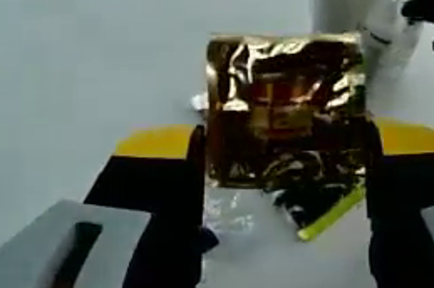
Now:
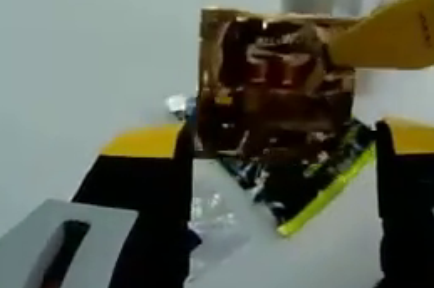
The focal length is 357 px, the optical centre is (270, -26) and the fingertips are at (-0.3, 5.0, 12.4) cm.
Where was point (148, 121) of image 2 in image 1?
[167, 119]
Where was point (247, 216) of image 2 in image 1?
[266, 219]
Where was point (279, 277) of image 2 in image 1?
[294, 281]
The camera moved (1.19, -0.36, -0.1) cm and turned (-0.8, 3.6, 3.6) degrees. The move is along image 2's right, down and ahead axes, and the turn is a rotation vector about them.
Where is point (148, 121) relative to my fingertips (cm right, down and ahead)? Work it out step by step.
In image 1: (167, 119)
Lens distortion: too large to triangulate
Estimated depth ~ 28.5 cm
Right of the camera ~ -10.9 cm
Down from the camera ~ 13.1 cm
Offset = (right, down, depth) - fingertips = (-10.9, 13.1, 28.5) - (-0.3, 5.0, 12.4) = (-10.6, 8.1, 16.1) cm
Would closing now pinch that exact spot? no
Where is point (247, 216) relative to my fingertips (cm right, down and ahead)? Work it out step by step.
In image 1: (266, 219)
Lens distortion: too large to triangulate
Estimated depth ~ 21.9 cm
Right of the camera ~ -1.8 cm
Down from the camera ~ 18.0 cm
Offset = (right, down, depth) - fingertips = (-1.8, 18.0, 21.9) - (-0.3, 5.0, 12.4) = (-1.5, 13.0, 9.5) cm
Would closing now pinch that exact spot? no
